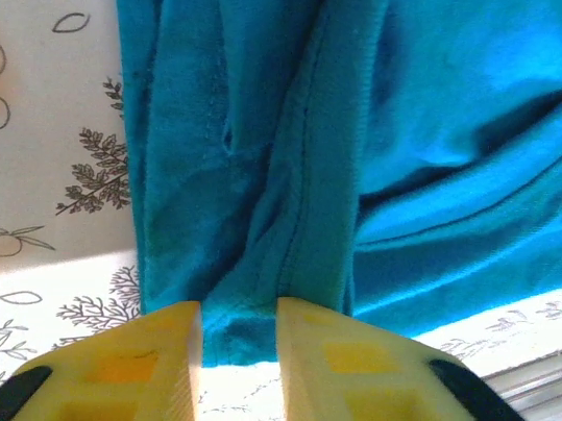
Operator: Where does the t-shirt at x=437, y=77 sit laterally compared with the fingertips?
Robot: right: 1.6 inches
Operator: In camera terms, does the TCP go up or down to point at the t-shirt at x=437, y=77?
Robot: up
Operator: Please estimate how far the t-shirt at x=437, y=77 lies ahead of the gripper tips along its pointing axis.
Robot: 0.6 inches
